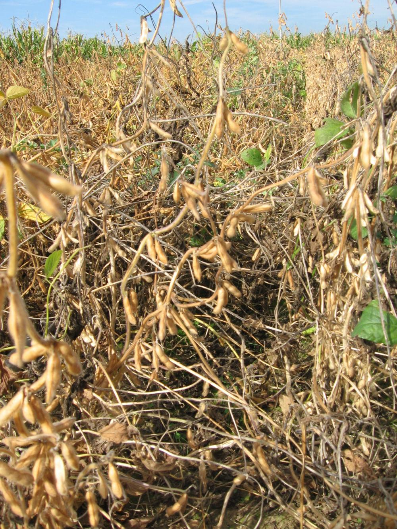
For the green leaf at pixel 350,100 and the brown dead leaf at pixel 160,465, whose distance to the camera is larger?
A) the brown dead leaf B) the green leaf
B
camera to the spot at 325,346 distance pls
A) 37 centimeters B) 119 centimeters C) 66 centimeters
B
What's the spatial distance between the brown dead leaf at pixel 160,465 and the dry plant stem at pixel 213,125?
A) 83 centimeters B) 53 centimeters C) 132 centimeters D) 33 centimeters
B
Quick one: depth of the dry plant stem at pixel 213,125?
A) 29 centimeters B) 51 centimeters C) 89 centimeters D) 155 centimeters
C
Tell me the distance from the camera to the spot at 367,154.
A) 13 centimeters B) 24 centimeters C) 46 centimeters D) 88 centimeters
D
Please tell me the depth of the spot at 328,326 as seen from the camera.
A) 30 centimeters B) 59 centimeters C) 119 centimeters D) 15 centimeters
C
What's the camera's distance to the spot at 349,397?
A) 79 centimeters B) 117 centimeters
B
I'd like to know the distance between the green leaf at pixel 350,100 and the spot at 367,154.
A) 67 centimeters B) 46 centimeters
B
